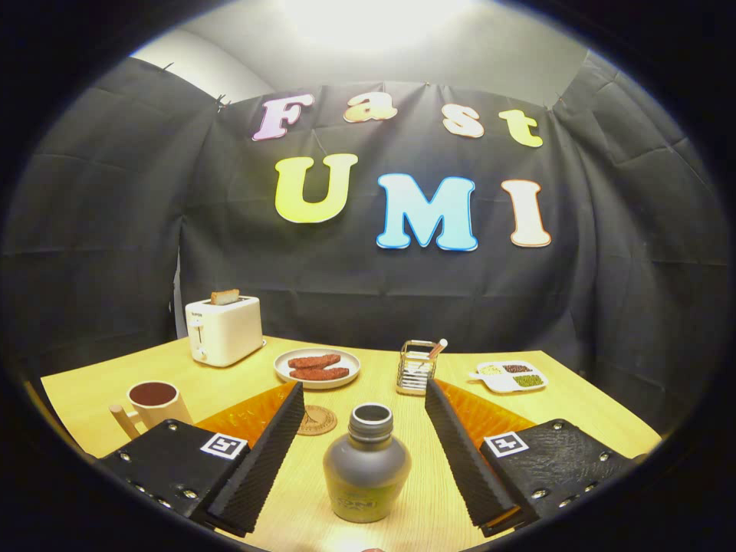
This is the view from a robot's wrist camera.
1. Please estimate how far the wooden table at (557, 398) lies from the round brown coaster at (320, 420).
18.3 inches.
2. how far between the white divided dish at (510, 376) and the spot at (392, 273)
19.6 inches.
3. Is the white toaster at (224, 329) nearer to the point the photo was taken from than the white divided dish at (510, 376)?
No.
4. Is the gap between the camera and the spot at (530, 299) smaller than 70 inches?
Yes.
